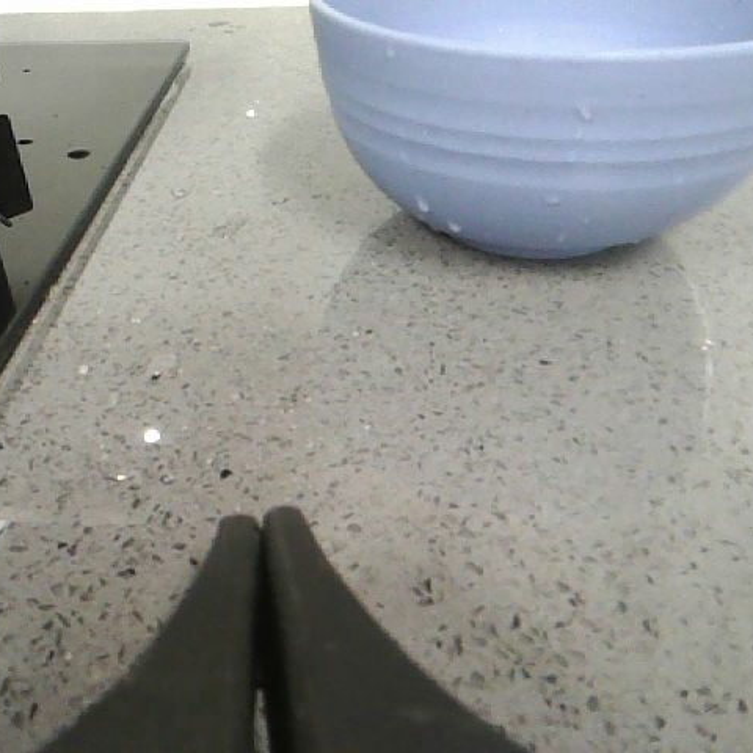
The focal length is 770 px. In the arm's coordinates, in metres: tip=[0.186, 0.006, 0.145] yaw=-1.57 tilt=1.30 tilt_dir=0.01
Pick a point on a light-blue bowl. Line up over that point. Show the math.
Light-blue bowl: pixel (543, 129)
Going straight down, the gripper lands at: (280, 679)
Error right in the image ≈ 0.068 m
Error up in the image ≈ 0.101 m
Image right, in the arm's axes = (cos(yaw), sin(yaw)) = (cos(-1.57), sin(-1.57)) = (0.001, -1.000)
Image up, in the arm's axes = (-sin(yaw), cos(yaw)) = (1.000, 0.001)
Move = error right * image right + error up * image up = 0.068 * (0.001, -1.000) + 0.101 * (1.000, 0.001) = (0.101, -0.068) m
Target = tip + move = (0.186, 0.006) + (0.101, -0.068) = (0.287, -0.062) m
Length of the move = sqrt(0.101^2 + (-0.068)^2) = 0.122 m
Lined up already (within 0.02 m)? 0.122 >= 0.02, so no
